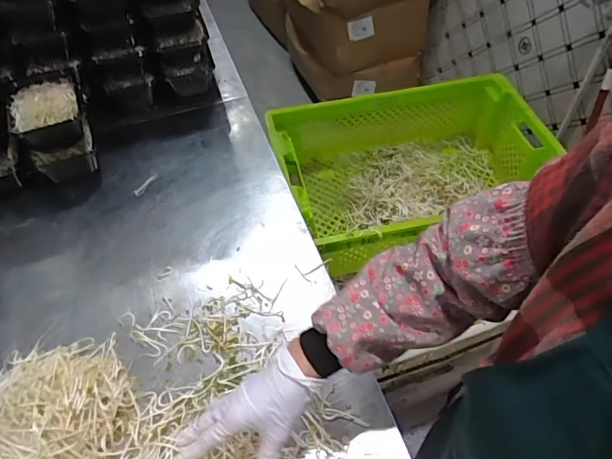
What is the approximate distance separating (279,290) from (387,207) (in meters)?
0.450

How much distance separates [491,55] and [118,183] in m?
1.542

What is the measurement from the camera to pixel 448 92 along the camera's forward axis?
3.734ft

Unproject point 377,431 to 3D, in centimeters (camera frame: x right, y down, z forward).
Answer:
(9.2, 25.9, 58.2)

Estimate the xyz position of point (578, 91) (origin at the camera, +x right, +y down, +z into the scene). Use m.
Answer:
(0.844, -0.428, 1.406)

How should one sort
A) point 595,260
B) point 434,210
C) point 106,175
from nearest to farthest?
point 595,260
point 106,175
point 434,210

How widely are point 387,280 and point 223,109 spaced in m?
0.681

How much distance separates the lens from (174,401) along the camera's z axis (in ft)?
1.979

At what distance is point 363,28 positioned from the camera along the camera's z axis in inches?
71.66

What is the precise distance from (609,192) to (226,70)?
939mm

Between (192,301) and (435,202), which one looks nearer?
(192,301)

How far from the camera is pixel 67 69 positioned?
88.7 centimetres

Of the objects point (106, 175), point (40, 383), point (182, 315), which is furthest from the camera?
point (106, 175)

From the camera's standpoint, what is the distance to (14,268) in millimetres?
759

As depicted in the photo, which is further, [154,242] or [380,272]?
[154,242]

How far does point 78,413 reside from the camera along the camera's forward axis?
54.9 cm

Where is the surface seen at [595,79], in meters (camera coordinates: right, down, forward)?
(0.855, -0.442, 1.341)

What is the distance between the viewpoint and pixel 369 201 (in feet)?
3.571

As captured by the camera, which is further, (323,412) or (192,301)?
(192,301)

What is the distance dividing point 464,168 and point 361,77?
96.5cm

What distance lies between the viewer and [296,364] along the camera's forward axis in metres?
0.459

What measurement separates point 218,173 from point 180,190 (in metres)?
0.079

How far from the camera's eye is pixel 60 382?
0.563 m
